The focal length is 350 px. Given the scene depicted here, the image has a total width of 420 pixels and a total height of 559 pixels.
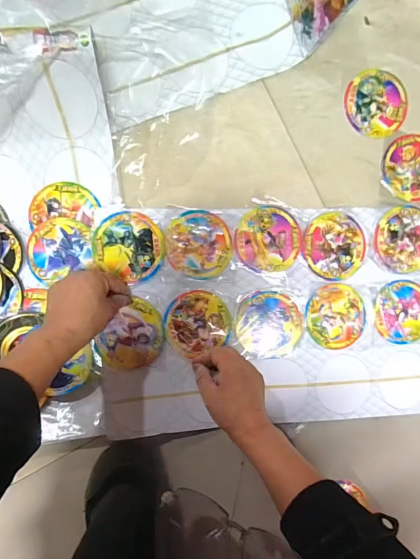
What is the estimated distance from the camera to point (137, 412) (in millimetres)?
454

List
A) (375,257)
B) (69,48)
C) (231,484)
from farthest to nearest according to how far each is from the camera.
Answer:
1. (375,257)
2. (231,484)
3. (69,48)

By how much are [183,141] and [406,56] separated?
0.375 meters

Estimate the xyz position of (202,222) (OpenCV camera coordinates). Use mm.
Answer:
(-12, -77, 517)

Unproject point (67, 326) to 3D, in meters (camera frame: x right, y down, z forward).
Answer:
(-0.153, 0.052, 0.369)

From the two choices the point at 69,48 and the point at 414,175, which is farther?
the point at 414,175

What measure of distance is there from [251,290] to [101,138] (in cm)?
29.3

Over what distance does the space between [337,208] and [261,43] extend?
10.13 inches

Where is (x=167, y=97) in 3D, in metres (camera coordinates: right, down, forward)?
(-0.059, -0.244, 0.525)

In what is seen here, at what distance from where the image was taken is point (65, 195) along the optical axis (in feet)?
1.649

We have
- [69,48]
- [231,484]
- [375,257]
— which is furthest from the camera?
[375,257]

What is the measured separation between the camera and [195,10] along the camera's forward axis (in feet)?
1.842

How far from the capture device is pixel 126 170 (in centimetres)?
51.3

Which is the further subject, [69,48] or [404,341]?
[404,341]

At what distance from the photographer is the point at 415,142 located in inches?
22.56

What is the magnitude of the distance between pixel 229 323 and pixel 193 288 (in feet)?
0.241

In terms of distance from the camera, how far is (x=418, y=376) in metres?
0.531

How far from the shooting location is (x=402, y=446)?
20.63 inches

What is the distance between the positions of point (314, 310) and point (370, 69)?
36.9 cm

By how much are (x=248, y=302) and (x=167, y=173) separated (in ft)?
0.712

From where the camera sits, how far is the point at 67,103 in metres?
0.479

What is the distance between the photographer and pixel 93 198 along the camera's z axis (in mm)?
506
